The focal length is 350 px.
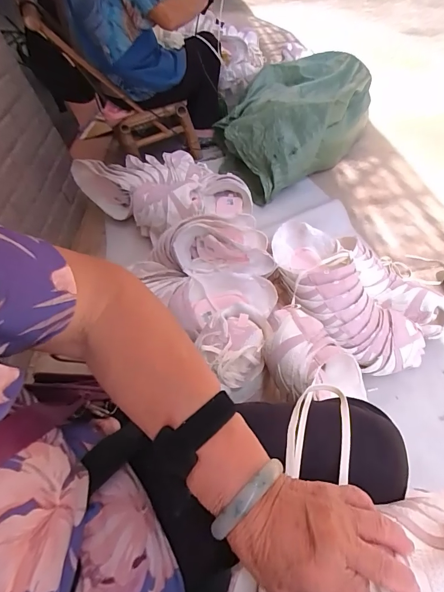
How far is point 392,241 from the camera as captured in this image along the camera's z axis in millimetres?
1011

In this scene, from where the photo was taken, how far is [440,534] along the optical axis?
28.9 cm

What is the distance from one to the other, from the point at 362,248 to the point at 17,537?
29.28 inches

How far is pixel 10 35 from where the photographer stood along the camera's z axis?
118.9 centimetres

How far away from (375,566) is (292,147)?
1.09 m

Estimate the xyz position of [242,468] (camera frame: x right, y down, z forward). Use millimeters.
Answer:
(21, 124, 275)

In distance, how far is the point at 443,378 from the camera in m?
0.73

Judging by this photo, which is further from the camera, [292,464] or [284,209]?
[284,209]

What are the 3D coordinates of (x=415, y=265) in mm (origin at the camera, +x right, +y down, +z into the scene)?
(583, -96, 943)

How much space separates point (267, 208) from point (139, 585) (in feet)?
3.50

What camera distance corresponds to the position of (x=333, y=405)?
40.6cm

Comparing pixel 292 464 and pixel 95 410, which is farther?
pixel 95 410

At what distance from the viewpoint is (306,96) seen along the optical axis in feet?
3.59

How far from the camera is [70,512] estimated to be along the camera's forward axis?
0.812 ft

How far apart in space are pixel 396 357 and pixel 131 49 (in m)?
1.21

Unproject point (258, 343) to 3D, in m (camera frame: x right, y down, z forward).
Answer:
(0.071, 0.072, 0.588)

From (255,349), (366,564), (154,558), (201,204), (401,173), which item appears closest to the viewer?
(366,564)

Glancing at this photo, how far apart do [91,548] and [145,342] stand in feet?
0.45

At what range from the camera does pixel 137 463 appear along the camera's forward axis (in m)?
0.34

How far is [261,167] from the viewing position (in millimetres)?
1189

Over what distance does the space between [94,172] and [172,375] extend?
986mm

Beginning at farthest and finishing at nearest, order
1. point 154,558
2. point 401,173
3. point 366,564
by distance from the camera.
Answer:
point 401,173 → point 154,558 → point 366,564

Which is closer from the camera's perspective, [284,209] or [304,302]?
[304,302]
